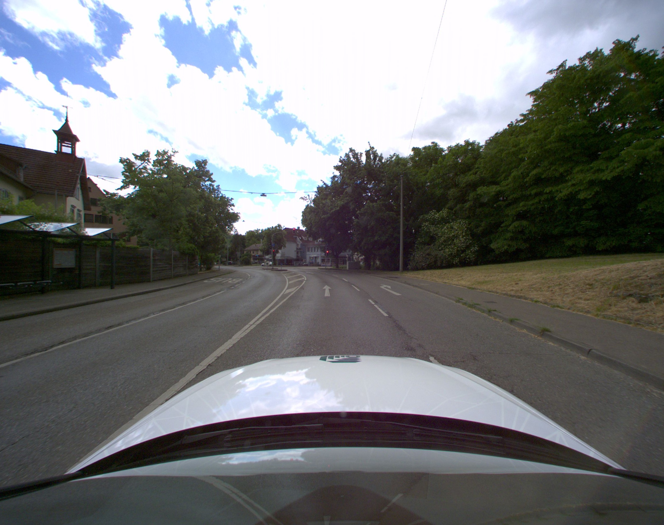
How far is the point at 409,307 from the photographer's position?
26.4 feet

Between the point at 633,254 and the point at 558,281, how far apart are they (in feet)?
41.2

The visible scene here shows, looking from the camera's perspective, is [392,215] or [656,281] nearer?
[656,281]

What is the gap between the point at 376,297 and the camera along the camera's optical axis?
10.3m

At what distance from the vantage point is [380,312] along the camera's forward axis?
7269 millimetres

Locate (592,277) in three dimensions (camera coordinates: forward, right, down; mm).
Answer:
(7743, 7971, 511)

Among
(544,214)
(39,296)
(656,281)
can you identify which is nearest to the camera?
(656,281)

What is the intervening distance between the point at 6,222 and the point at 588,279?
62.6 ft

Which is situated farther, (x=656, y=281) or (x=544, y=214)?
(x=544, y=214)

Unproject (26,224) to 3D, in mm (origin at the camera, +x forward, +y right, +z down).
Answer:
(8094, -10104, -1164)

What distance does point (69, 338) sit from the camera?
16.8 ft

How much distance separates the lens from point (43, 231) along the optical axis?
850 centimetres

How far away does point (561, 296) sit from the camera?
7702 millimetres

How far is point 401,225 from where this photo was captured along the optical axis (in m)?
25.6

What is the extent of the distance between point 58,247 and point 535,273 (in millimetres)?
21546

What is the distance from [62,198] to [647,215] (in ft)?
155

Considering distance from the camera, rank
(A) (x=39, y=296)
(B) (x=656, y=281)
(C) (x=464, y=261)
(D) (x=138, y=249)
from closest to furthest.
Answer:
(B) (x=656, y=281)
(A) (x=39, y=296)
(D) (x=138, y=249)
(C) (x=464, y=261)

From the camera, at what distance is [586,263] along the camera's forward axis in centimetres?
1319

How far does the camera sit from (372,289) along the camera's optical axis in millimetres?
13088

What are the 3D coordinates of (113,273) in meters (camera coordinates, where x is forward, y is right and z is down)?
(11.50, -10.35, 0.56)

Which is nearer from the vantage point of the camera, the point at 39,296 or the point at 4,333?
the point at 4,333

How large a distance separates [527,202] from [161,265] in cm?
2707

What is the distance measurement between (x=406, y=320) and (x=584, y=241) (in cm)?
1921
